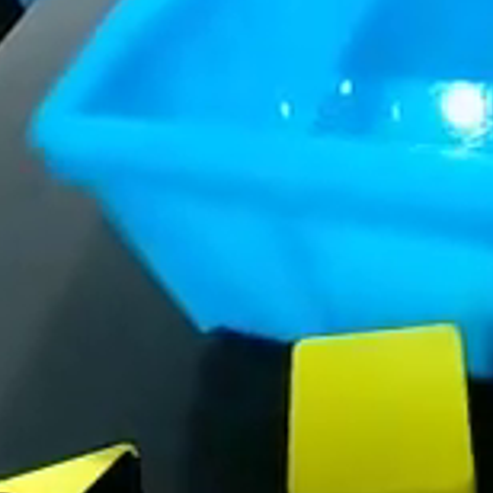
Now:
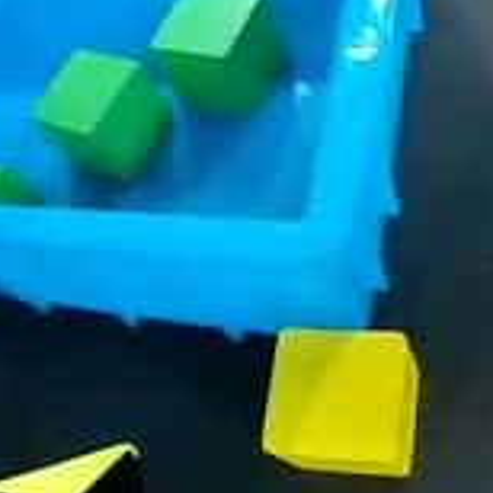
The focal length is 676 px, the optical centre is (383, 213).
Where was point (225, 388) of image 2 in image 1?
out of view
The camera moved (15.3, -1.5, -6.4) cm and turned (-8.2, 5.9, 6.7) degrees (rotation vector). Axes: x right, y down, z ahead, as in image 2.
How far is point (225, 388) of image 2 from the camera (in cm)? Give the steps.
Same point in image 1: out of view, so can't triangulate
Depth by eye ≈ 18.2 cm
